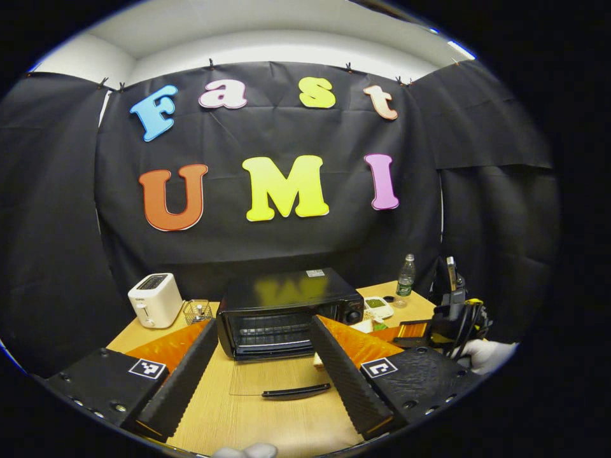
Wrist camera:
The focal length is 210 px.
(1) camera to pixel (363,140) distance pls
Tell me briefly.
Solution: Close to 0.84 meters.
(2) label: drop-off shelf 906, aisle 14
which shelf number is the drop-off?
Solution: the drop-off is shelf 906.
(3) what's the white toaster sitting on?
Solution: the white toaster is on the wooden table.
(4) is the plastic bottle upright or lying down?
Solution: upright
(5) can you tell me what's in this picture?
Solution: a fisheye view past two black gripper fingers shows a table with a black toaster oven, a white toaster and a bottle, in front of a black backdrop with colourful letters spelling "fast umi".
